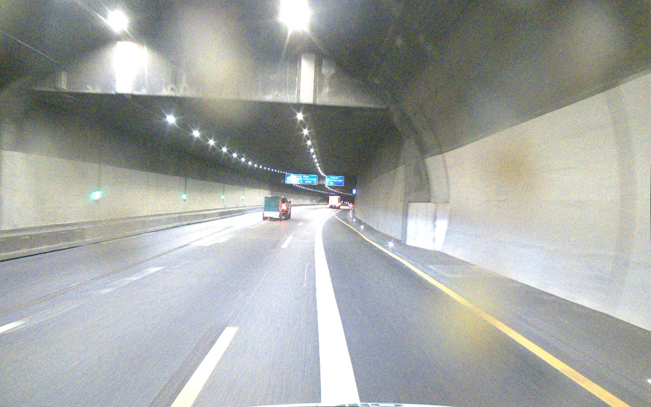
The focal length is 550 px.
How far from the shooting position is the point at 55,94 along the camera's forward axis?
2119 cm

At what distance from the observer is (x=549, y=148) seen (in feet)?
32.5

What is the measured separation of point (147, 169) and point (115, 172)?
6235 millimetres

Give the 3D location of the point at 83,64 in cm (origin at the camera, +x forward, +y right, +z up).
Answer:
(2078, -940, 489)

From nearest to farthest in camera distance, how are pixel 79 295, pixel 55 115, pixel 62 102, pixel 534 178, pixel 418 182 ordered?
pixel 79 295 → pixel 534 178 → pixel 418 182 → pixel 62 102 → pixel 55 115

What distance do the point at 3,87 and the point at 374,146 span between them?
70.8 ft

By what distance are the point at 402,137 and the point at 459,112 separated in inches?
351

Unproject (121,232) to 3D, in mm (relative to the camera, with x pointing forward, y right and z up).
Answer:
(20327, -7756, -1153)

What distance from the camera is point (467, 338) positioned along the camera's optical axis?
20.6 ft

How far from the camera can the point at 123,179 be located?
112ft

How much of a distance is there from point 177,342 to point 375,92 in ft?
53.7

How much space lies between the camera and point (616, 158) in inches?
307

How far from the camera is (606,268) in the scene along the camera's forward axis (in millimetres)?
7892

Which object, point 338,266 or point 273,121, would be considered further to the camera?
point 273,121

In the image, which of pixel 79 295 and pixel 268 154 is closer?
pixel 79 295

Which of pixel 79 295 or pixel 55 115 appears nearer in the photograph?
pixel 79 295

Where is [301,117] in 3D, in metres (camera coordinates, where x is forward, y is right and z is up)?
(23.30, -1.26, 3.34)

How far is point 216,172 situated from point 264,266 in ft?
175

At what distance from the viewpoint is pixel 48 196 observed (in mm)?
24624

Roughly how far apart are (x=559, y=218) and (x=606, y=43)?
3306 mm

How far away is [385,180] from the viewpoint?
28621 millimetres

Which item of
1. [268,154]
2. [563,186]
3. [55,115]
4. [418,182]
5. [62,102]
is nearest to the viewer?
[563,186]

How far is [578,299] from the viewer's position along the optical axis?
27.5ft
